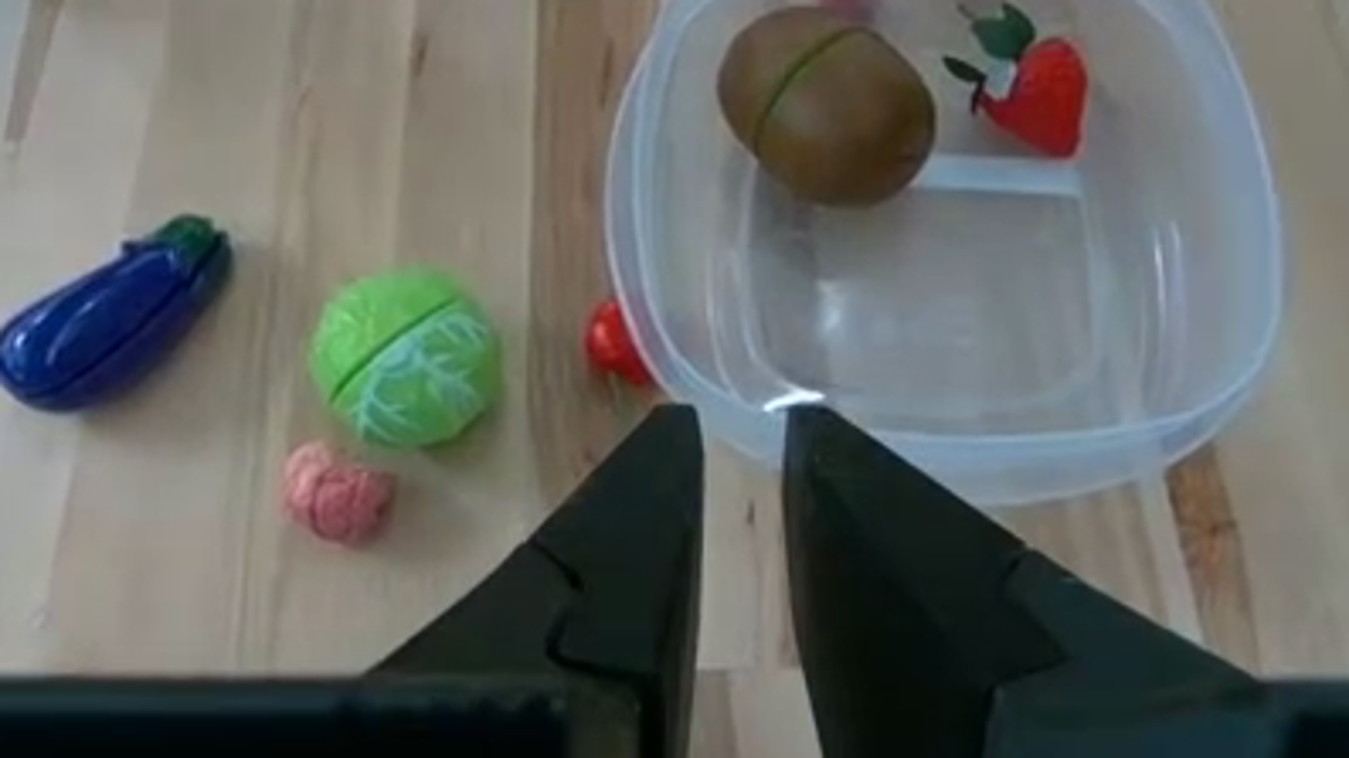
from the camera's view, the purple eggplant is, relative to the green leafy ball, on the left.
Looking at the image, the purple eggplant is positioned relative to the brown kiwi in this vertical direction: down.
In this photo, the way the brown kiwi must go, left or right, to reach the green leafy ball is left.
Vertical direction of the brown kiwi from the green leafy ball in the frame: up
